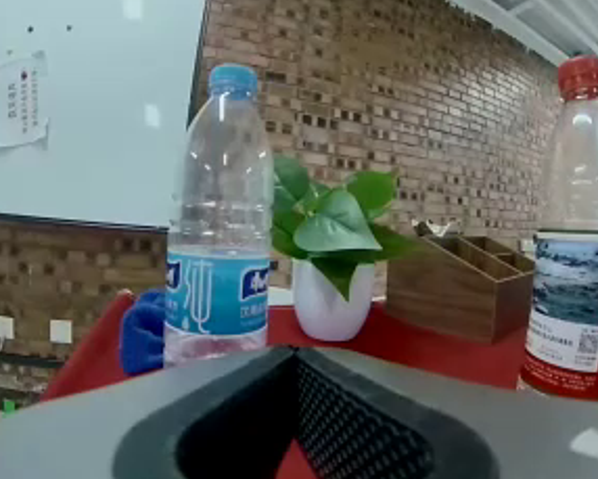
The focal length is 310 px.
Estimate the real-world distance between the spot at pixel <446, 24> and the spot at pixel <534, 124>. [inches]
45.7 in
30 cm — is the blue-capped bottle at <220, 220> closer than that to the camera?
yep
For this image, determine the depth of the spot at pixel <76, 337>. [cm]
111.8 cm
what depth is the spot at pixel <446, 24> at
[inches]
68.6 in
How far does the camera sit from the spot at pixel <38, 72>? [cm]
72.7 cm
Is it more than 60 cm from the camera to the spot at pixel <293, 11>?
yep
